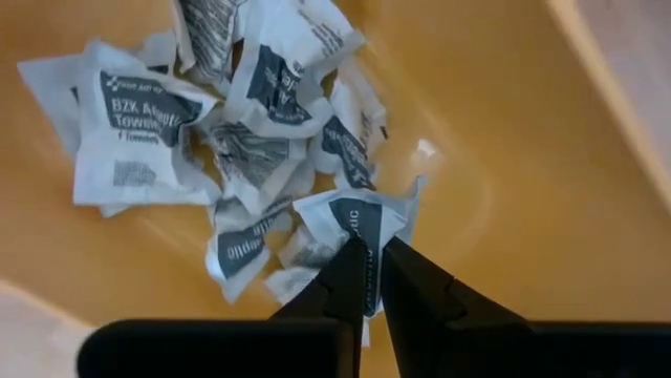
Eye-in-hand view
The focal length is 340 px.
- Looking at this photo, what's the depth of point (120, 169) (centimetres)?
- 11.2 centimetres
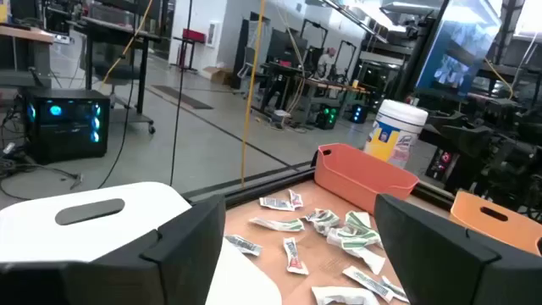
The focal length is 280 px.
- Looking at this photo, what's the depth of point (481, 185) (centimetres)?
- 85.9 centimetres
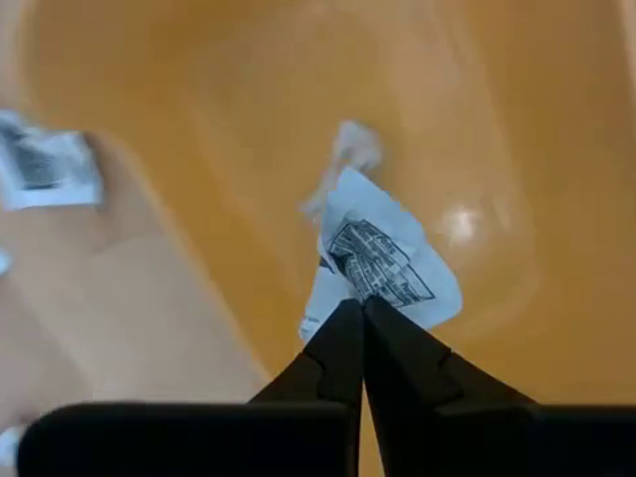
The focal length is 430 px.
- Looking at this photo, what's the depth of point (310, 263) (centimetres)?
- 20.8 centimetres
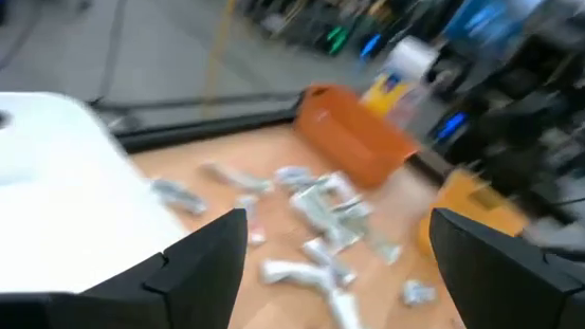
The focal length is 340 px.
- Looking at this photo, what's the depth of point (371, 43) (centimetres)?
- 439.6 centimetres
